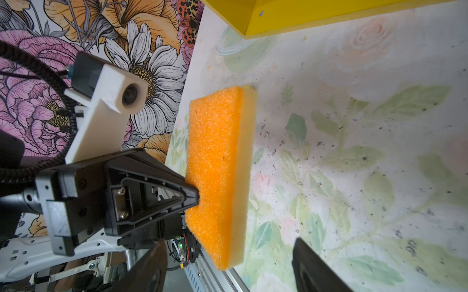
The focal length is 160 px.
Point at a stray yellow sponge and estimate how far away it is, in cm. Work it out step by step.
Pixel: (221, 117)
Edges: (212, 260), (224, 89)
Size in the image = √((224 - 212)² + (260 - 89)²) = 171 px
Real size ≈ 12.0 cm
Depth = focal length · real size / size in the image = 160 · 12.0 / 171 = 11.2 cm
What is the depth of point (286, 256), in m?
0.236
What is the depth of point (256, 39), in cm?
34.4
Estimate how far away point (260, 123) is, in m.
0.303
